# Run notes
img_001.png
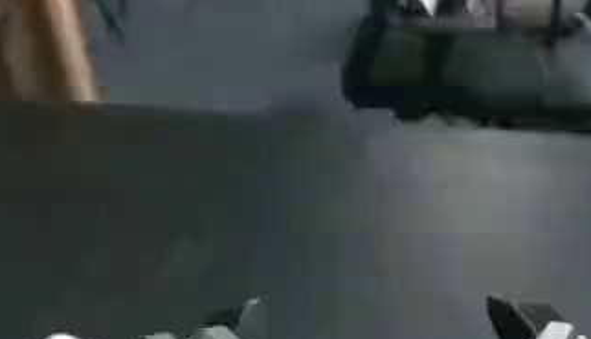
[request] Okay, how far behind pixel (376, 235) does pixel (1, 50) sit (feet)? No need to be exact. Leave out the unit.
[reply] 3
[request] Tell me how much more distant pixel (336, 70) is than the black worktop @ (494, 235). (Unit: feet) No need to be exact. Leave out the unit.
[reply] 9
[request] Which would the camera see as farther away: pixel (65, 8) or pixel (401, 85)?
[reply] pixel (401, 85)
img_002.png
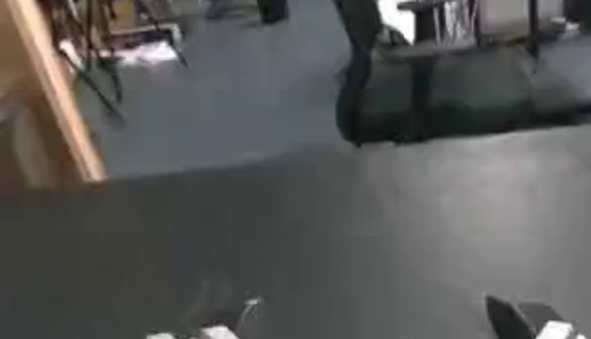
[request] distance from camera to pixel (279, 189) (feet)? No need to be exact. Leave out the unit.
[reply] 2
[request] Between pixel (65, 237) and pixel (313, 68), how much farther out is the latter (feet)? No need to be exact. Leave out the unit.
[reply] 11
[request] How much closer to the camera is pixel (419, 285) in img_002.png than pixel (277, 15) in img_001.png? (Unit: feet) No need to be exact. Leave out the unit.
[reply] 12
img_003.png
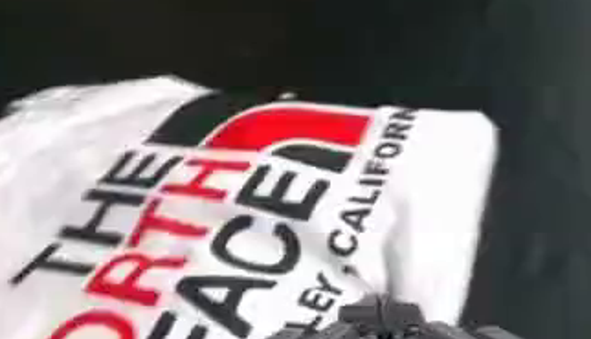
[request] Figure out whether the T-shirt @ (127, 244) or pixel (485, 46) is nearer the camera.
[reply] T-shirt @ (127, 244)
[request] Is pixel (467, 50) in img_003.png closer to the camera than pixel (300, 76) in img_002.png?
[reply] yes
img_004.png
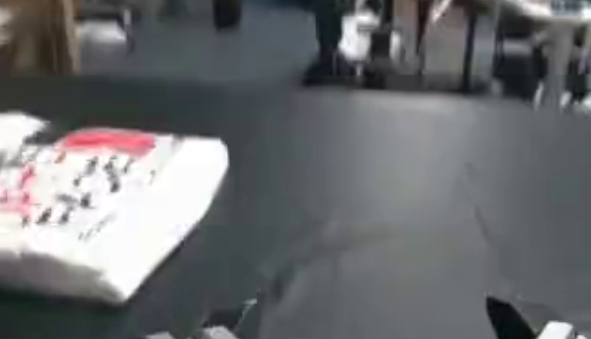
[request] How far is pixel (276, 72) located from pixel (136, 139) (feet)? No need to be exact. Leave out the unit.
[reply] 13
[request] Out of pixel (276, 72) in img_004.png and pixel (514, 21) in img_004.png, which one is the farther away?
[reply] pixel (276, 72) in img_004.png
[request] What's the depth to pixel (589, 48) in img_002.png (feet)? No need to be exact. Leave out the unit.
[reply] 10
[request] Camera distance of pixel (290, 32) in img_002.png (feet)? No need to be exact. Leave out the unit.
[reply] 17
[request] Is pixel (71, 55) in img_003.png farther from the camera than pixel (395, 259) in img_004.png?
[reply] yes
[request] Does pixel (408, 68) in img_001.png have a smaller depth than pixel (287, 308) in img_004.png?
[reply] no
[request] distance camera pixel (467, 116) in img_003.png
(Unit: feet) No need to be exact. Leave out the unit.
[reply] 1
